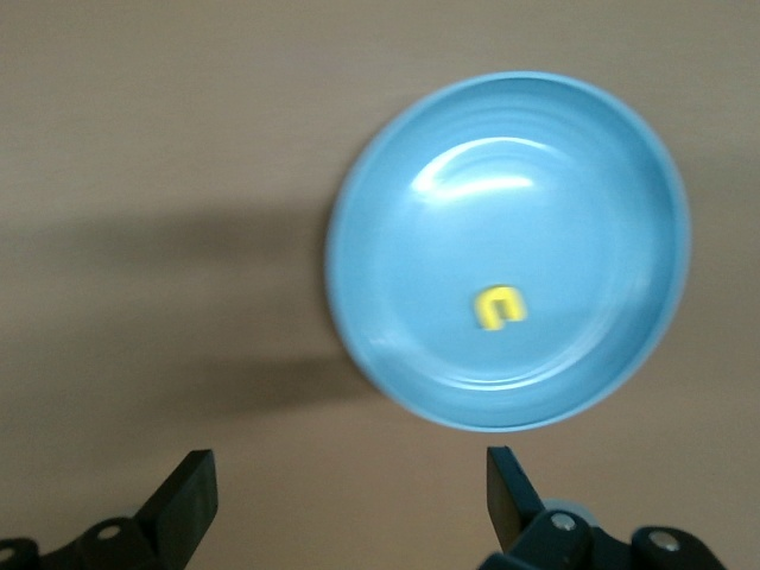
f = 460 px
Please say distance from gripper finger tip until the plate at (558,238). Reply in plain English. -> The plate at (558,238) lies roughly 17.7 cm from the fingertips.
